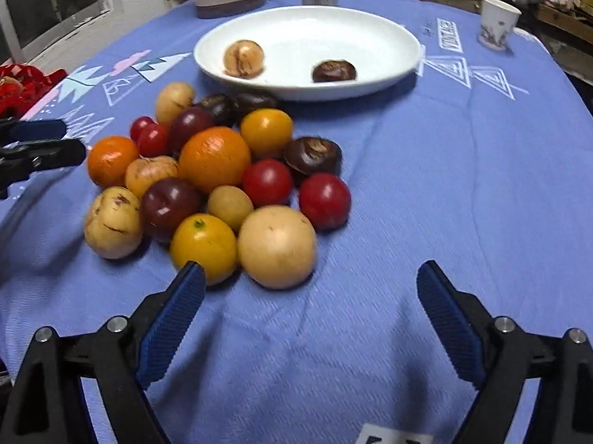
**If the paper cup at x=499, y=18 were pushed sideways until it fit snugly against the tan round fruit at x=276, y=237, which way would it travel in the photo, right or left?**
Left.

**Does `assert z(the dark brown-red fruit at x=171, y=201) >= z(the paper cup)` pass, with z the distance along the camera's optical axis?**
No.

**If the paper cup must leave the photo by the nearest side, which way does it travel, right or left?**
Right.

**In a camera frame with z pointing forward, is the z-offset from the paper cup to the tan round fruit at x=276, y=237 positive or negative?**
Negative.

